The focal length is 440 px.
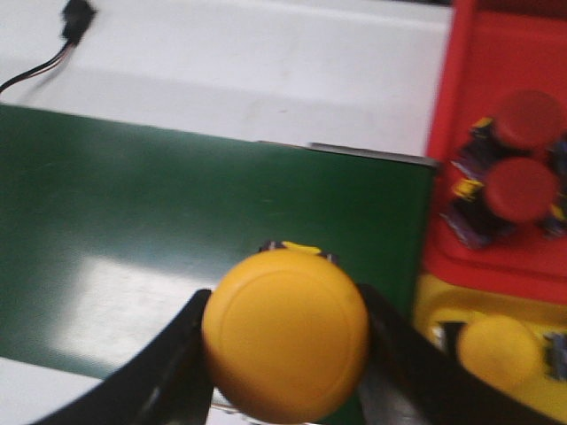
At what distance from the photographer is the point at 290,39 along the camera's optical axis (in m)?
0.375

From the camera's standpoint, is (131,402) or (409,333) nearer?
(131,402)

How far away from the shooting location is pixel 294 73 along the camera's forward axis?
36.5 cm

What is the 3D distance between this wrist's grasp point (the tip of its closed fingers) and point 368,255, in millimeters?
134

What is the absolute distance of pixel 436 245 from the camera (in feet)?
0.913

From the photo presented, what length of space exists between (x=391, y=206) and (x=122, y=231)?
157 mm

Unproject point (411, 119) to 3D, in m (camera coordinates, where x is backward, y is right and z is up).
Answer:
(-0.342, 0.102, 0.064)

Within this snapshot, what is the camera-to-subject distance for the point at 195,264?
0.249 m

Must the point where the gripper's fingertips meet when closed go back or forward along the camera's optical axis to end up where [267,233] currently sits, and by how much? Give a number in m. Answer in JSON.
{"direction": "forward", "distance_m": 0.135}

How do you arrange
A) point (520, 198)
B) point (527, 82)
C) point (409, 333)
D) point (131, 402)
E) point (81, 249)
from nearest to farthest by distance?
point (131, 402)
point (409, 333)
point (520, 198)
point (81, 249)
point (527, 82)

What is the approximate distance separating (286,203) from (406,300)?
0.085 m

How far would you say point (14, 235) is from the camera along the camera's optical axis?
0.865 feet

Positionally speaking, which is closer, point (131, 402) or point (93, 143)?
point (131, 402)

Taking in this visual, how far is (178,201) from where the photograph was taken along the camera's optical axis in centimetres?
26.1

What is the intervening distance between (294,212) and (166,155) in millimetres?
88

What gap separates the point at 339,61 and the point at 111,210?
21.9cm

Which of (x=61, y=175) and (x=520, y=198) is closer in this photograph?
(x=520, y=198)

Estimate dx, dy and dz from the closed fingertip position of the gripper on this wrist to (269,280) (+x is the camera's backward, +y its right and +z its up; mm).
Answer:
(23, -5, 15)

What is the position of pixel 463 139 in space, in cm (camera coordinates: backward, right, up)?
(-32.5, 13.6, 4.7)

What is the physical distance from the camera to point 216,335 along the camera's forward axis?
0.092 meters

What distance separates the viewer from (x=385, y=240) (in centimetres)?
24.4

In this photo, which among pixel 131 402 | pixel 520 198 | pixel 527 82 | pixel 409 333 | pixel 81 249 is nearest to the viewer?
pixel 131 402

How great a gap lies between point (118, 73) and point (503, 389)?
360 mm

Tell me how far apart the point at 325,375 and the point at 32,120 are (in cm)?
27.3

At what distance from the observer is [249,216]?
25.5cm

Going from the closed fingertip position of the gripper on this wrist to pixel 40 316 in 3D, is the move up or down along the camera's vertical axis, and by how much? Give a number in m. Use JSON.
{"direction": "down", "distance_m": 0.033}

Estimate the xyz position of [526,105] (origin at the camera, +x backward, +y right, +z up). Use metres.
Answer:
(-0.250, 0.140, 0.055)
